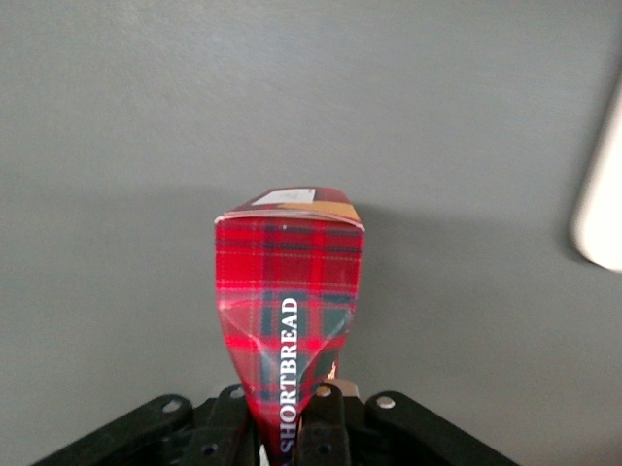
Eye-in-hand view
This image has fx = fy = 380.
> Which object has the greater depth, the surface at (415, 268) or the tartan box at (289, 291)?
the surface at (415, 268)
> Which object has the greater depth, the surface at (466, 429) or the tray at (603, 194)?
the surface at (466, 429)
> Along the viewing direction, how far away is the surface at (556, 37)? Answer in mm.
~265 mm
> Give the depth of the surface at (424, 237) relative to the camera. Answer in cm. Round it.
~30 cm
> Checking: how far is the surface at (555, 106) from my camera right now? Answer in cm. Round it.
~28 cm
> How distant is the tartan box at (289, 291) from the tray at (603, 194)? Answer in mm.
~311 mm
